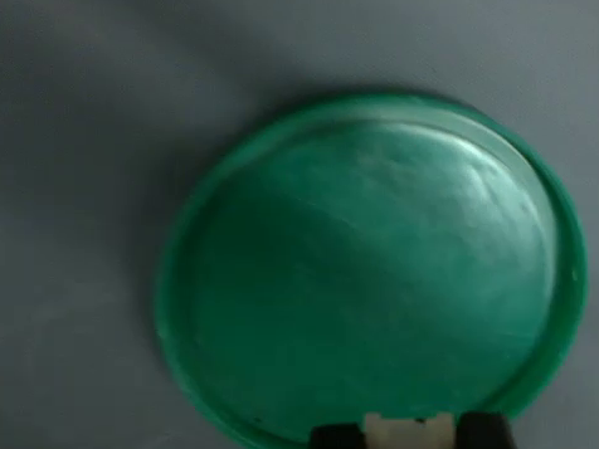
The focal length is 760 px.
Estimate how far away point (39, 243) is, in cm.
15.1
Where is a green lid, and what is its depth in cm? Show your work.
Location: (369, 273)
Edges: (156, 318), (577, 222)
Apparent size = sqrt((577 - 156)**2 + (318 - 222)**2) = 432 px
True size ~ 8.9 cm
Distance from the camera = focal length * true size / apparent size = 760 * 8.9 / 432 = 15.7 cm
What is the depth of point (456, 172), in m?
0.153
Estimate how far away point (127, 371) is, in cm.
16.3
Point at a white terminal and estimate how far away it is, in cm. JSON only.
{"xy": [408, 445], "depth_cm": 10.3}
